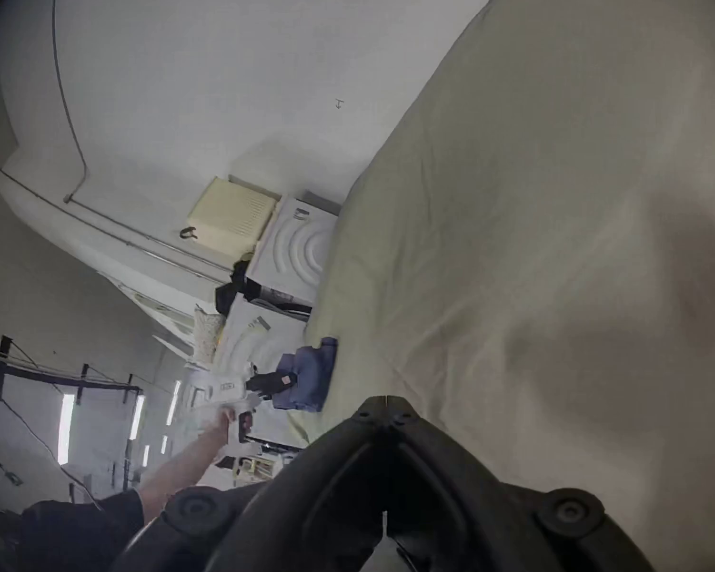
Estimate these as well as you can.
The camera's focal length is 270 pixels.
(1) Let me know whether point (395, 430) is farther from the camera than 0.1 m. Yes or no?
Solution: No.
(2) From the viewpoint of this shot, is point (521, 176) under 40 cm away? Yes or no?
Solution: Yes.
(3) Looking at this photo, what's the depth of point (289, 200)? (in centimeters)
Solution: About 146.1 cm.
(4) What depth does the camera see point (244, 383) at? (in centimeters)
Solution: About 59.7 cm.
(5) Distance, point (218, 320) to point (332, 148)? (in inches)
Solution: About 41.0 in.
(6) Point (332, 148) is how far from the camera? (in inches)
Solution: About 49.8 in.
